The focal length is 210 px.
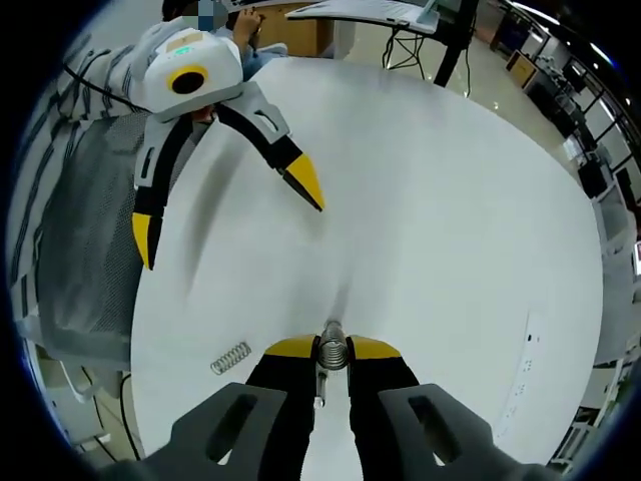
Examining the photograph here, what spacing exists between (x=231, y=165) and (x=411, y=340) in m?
0.306

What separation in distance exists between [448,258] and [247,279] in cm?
22.8

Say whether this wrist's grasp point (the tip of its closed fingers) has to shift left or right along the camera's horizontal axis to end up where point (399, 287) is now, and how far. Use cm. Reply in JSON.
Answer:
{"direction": "right", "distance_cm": 7.0}

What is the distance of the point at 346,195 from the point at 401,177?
78 millimetres

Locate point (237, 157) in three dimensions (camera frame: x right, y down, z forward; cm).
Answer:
(-12.5, -11.8, 25.4)

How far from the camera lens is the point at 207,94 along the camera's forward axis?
10.2cm

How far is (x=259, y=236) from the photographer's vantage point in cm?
22.5

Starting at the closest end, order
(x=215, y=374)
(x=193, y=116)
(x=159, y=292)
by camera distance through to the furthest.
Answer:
(x=193, y=116) → (x=215, y=374) → (x=159, y=292)

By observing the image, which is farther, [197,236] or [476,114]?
[476,114]

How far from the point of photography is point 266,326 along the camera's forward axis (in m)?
0.199

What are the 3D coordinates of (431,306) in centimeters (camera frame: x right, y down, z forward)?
(11.3, 6.9, 20.8)

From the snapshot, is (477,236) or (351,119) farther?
(351,119)

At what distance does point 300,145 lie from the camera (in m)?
0.260

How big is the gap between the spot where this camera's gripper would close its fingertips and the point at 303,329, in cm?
8.3

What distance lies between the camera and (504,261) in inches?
8.81

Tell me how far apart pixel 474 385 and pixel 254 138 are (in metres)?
0.367

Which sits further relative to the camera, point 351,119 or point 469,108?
point 469,108

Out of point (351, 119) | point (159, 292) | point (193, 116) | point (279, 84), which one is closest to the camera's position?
point (193, 116)

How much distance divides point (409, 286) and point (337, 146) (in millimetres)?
195

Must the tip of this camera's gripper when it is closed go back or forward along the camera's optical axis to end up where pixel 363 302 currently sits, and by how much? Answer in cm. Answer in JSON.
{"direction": "forward", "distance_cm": 8.3}

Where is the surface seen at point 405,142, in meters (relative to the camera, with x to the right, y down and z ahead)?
(0.110, -0.146, 0.268)

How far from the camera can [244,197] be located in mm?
237

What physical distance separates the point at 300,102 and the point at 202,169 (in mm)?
186

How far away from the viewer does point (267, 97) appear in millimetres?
294

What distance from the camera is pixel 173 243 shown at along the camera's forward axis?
22.0cm

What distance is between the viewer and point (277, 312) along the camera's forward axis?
204 mm

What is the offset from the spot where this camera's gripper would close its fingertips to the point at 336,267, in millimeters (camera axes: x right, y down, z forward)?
(3, -38, 92)
